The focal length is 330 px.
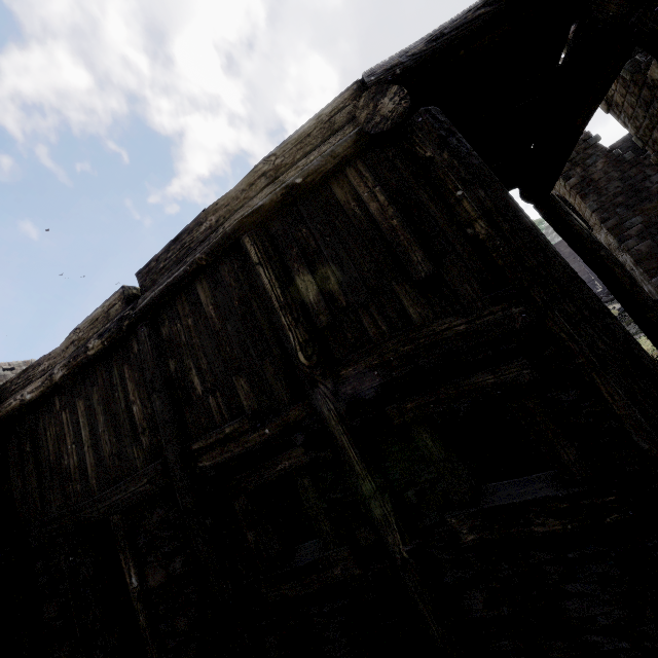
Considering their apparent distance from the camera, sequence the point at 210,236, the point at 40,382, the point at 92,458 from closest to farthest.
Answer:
the point at 210,236 < the point at 92,458 < the point at 40,382

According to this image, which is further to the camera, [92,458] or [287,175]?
[92,458]

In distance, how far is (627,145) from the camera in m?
20.1

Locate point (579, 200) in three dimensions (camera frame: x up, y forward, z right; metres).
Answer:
(6.71, 17.23, 13.11)

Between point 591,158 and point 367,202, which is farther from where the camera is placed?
point 591,158

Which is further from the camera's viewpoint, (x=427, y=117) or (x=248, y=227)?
(x=248, y=227)

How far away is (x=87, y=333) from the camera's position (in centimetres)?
578

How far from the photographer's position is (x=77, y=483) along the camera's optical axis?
18.4ft

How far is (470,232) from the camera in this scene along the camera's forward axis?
3197 mm

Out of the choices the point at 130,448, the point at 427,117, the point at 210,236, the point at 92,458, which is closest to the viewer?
the point at 427,117

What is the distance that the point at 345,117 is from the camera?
3.83 m

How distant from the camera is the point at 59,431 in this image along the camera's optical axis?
6.00 meters

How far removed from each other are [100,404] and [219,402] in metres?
2.64

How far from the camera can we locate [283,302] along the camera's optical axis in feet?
13.0

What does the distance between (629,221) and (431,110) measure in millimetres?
18504

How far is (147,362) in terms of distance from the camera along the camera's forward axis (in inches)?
193

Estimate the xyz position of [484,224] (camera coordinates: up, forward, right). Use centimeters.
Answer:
(98, 307, 146)

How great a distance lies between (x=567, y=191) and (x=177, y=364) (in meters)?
21.8

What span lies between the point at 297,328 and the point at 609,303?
1365 inches

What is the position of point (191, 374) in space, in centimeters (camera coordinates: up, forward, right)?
(-65, 464, -194)

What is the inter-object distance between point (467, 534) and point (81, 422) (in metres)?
6.21

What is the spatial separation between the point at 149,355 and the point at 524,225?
16.5 ft

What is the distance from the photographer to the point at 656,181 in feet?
50.3
